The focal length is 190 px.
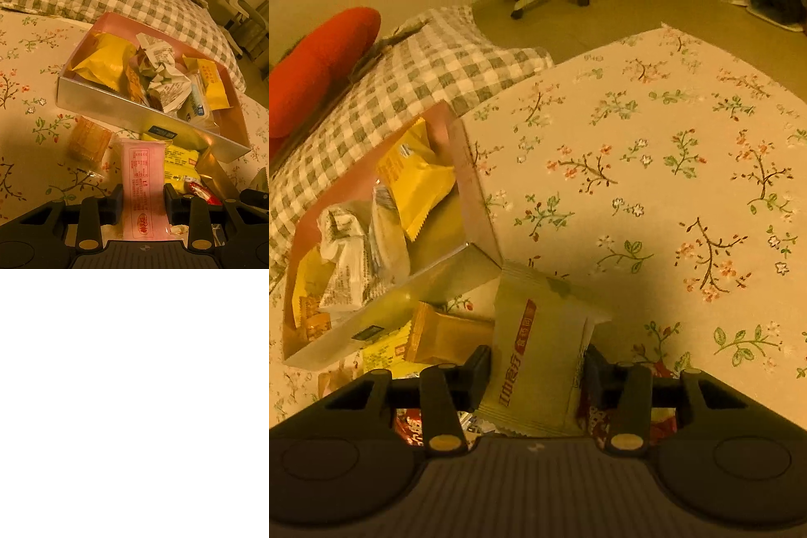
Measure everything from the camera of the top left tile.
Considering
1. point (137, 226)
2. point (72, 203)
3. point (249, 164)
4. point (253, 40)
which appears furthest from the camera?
point (253, 40)

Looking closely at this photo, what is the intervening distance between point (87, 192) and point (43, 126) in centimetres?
8.0

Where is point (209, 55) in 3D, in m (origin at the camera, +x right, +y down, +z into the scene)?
(0.152, -0.165, 0.355)

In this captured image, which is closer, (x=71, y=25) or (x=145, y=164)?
(x=145, y=164)

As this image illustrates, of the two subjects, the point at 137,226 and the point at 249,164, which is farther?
the point at 249,164

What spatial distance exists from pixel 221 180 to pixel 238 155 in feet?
0.183

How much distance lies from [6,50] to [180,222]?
0.932ft

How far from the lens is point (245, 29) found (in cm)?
166.2

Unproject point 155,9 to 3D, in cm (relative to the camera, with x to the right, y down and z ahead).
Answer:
(3.6, -23.7, 31.0)

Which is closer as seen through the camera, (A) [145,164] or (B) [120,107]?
(A) [145,164]

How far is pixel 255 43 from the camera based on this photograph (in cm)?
172.2

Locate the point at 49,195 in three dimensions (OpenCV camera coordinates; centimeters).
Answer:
(-7.6, 5.3, 15.4)

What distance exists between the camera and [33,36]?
0.236m

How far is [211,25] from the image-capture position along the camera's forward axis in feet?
1.267

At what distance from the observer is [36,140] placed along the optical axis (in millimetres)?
173

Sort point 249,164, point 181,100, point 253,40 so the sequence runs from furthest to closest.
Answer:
point 253,40
point 249,164
point 181,100

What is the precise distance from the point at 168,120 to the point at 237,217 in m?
0.137

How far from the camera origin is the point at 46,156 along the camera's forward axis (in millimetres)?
170

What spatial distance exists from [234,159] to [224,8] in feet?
7.054

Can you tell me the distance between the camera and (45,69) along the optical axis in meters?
0.218

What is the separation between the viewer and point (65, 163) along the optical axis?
0.574 feet

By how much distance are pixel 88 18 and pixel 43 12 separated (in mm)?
84

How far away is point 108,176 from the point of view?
0.186 metres
